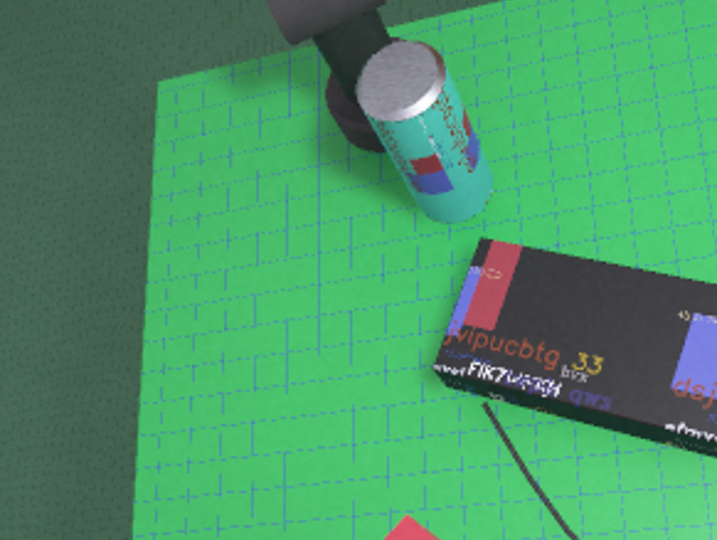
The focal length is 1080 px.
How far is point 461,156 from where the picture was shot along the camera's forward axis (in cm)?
66.5

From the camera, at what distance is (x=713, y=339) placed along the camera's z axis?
0.60m

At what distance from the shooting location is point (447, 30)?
79.4 cm

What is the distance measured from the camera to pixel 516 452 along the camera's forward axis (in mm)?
643

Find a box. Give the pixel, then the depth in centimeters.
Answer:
(602, 343), 61.9 centimeters
